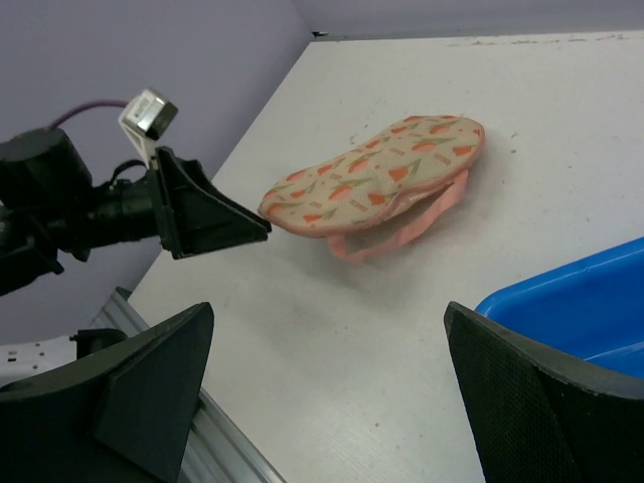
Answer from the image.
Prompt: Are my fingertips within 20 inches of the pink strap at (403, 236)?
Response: Yes.

